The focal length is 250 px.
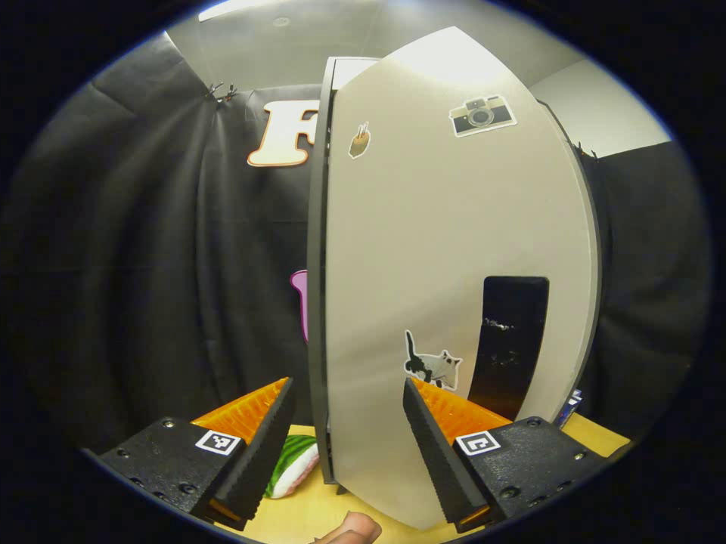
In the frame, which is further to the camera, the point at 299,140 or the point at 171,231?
the point at 299,140

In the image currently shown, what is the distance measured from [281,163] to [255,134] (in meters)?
0.17

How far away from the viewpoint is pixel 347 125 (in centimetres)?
25.6

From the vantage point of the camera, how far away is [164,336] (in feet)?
1.31

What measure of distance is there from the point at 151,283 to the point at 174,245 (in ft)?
0.41

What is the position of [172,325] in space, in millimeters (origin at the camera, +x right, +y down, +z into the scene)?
(-451, 143, 432)

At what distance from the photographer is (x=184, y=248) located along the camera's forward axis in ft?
1.62

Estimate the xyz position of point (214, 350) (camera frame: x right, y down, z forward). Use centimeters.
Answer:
(-40.8, 24.5, 54.4)

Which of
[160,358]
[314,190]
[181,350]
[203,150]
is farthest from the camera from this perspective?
[203,150]

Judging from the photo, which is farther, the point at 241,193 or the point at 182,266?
the point at 241,193

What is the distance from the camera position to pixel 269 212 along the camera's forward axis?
23.41 inches

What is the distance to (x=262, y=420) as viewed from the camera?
0.08 meters

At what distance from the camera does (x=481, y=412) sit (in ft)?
0.29

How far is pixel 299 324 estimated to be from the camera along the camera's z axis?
628mm

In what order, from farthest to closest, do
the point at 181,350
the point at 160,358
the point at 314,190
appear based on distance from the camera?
the point at 181,350 → the point at 160,358 → the point at 314,190

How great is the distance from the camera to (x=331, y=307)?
0.894ft

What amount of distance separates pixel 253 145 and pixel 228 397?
0.86 metres

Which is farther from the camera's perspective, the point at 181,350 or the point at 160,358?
the point at 181,350

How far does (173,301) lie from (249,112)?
69.6cm

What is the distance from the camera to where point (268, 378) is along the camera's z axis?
2.062ft

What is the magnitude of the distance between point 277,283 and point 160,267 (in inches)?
12.37

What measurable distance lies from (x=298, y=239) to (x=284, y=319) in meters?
0.25

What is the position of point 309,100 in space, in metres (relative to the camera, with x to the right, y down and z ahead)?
(-0.159, -0.617, 0.568)
